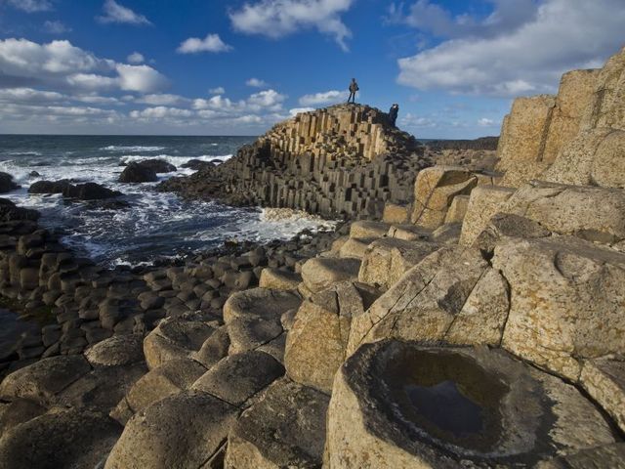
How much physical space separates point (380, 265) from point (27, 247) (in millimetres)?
12311

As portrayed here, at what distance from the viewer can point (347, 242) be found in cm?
738

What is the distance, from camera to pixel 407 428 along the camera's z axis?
214cm

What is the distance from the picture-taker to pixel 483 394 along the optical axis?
2.55 meters

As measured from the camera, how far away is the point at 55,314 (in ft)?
30.6

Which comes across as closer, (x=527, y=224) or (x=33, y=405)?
(x=527, y=224)

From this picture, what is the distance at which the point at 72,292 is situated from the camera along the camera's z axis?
10.3 m

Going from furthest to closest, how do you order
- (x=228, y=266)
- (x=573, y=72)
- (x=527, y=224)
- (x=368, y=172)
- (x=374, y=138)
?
(x=374, y=138), (x=368, y=172), (x=228, y=266), (x=573, y=72), (x=527, y=224)

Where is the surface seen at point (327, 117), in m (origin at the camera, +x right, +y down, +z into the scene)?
(1.07, -8.22, 27.28)

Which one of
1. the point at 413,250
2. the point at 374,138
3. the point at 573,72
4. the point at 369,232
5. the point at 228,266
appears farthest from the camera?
the point at 374,138

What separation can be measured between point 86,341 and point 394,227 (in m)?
6.67

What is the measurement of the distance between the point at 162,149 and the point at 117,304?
68.0 meters

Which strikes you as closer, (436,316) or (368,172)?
(436,316)

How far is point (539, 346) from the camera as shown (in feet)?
9.04

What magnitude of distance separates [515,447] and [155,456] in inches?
108

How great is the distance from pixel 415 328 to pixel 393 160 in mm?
18763

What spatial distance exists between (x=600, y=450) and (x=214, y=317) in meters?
6.15

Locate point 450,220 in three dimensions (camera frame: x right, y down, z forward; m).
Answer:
(2.47, -0.25, 6.93)

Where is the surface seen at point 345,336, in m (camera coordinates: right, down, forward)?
(0.31, 0.98, 3.70)

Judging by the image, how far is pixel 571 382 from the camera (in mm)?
2580

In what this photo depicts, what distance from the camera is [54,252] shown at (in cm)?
1209

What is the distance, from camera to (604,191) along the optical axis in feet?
11.4

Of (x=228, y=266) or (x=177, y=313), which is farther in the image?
(x=228, y=266)
